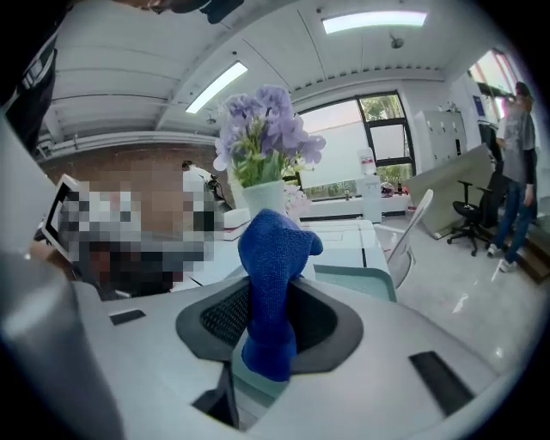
Query: Which has the larger distance to the camera, the spot at pixel (333, 183) or the blue terry cloth at (271, 266)? Reply in plain English.
Result: The spot at pixel (333, 183) is further.
Query: Camera-to-spot at pixel (249, 133) range, in m? Reply in plain English.
Result: 0.12 m, roughly.
Query: Camera-to-spot at pixel (330, 251) range, in m? Reply in plain English.
Result: I'd estimate 0.34 m.
Query: the spot at pixel (175, 129) further than 1 m from cam
Result: Yes.
Query: Work out how far the spot at pixel (327, 128) is from the camera's viewpoint. Give it in m. Reply in plain English.
Result: Depth: 2.43 m.
Query: i need the depth for the spot at pixel (355, 187)
Give it in m. Reply in plain English.
Result: Estimated at 2.58 m.
